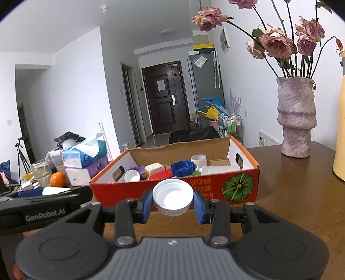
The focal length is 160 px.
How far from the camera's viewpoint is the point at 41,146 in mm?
2996

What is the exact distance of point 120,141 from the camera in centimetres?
292.2

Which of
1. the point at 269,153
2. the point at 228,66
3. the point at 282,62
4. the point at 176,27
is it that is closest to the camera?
the point at 282,62

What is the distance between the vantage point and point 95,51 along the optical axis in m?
2.226

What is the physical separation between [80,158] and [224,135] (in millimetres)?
1790

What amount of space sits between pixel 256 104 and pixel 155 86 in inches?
149.40

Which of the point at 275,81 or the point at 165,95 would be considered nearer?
the point at 275,81

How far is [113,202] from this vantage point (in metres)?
0.306

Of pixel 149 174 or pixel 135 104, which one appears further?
pixel 135 104

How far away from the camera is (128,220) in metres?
0.072

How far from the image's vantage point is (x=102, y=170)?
13.85 inches

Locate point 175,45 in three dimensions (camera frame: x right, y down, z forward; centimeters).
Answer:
(6.2, -312.0, 378.4)

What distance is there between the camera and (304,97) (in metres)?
0.309

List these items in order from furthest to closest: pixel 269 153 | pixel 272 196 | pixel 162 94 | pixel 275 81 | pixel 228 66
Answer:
1. pixel 162 94
2. pixel 228 66
3. pixel 275 81
4. pixel 269 153
5. pixel 272 196

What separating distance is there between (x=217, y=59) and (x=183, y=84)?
198.6 centimetres

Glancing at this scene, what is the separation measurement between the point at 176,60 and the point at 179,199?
488.5 cm

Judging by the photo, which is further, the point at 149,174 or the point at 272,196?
the point at 149,174

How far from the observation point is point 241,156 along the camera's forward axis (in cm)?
34.9

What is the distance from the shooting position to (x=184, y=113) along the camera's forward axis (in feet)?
15.327

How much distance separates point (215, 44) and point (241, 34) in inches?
58.97

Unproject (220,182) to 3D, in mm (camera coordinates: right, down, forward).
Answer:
(80, 45, 261)

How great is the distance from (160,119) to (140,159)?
445.1 cm

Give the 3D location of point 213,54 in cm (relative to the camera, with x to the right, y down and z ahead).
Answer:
(74.7, -189.1, 249.1)
